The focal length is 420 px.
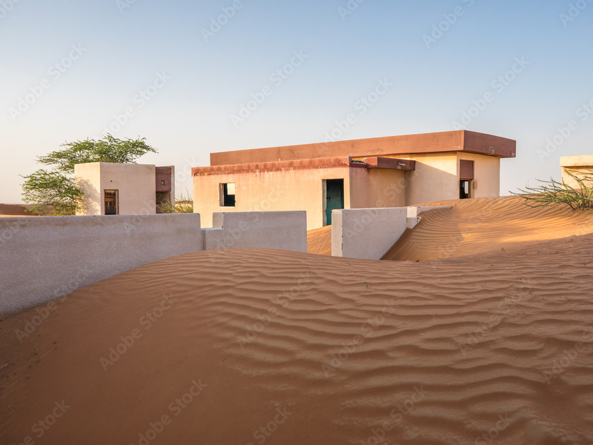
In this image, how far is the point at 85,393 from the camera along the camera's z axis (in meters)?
3.19

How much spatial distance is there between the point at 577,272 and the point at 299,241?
18.6 feet

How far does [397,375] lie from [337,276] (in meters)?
1.99

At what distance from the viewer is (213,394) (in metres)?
2.84

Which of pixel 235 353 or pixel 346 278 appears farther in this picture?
pixel 346 278

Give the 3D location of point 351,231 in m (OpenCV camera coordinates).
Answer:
(1.19, 0.19, 9.19)

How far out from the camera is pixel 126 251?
5.85m

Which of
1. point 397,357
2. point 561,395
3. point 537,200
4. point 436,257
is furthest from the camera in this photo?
point 537,200

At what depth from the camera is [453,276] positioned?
442cm

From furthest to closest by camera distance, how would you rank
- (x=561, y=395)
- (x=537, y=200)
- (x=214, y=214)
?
(x=537, y=200) > (x=214, y=214) > (x=561, y=395)

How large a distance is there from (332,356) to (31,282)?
149 inches

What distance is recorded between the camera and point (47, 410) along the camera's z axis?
3.09 m

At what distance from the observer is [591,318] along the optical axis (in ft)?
10.2

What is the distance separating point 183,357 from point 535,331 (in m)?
2.63

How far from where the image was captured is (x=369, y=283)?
429cm

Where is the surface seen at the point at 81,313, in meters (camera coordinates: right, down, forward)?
(-2.29, 0.96, 4.56)

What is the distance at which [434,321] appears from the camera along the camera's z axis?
3.30 metres

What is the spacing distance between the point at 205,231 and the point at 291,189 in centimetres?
1024

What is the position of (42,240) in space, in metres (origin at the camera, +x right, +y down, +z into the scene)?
(-2.96, 0.21, 5.01)

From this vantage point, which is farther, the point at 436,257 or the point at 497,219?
the point at 497,219

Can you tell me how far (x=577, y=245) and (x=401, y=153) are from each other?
13.9 meters

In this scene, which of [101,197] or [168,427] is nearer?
[168,427]

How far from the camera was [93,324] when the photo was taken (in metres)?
4.23
